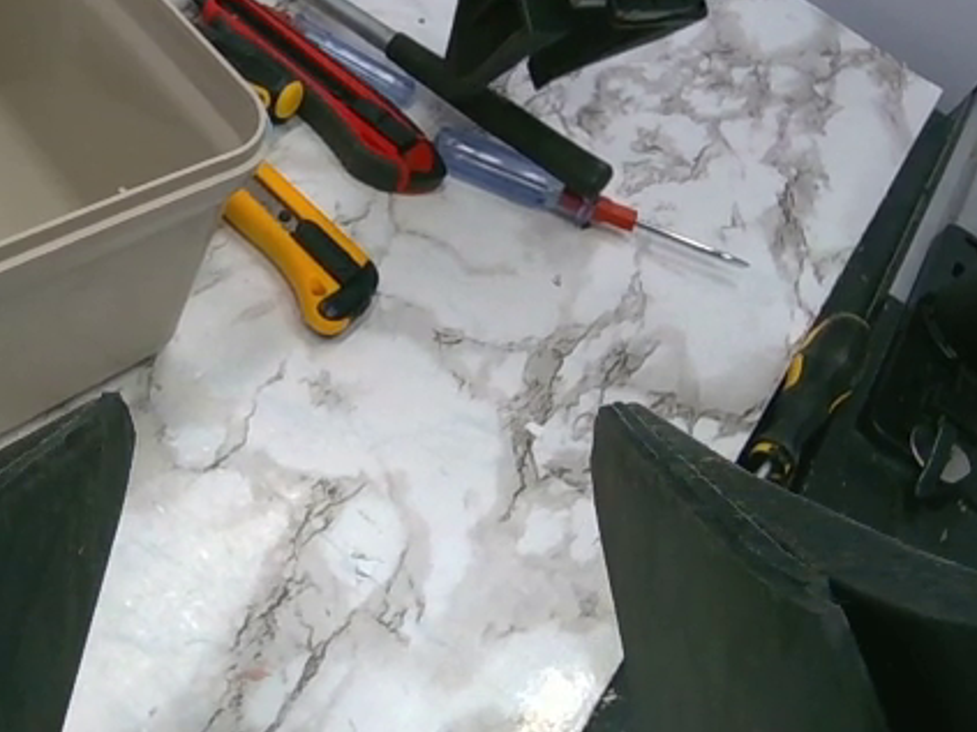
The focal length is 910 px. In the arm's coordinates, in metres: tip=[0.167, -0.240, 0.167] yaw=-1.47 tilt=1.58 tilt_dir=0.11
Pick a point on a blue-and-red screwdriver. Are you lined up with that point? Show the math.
Blue-and-red screwdriver: pixel (476, 158)
Where the gripper would land, going straight down: (232, 706)
Offset right in the image: about 0.081 m
Offset up in the image: about 0.247 m
Image right, in the arm's axes = (cos(yaw), sin(yaw)) = (cos(-1.47), sin(-1.47)) = (0.101, -0.995)
Image up, in the arm's axes = (-sin(yaw), cos(yaw)) = (0.995, 0.101)
Move = offset right * image right + offset up * image up = 0.081 * (0.101, -0.995) + 0.247 * (0.995, 0.101) = (0.254, -0.056) m
Goal = tip + move = (0.167, -0.240) + (0.254, -0.056) = (0.421, -0.296) m
Length of the move = sqrt(0.254^2 + (-0.056)^2) = 0.260 m
Lined up (within 0.02 m)? 0.260 >= 0.02, so no
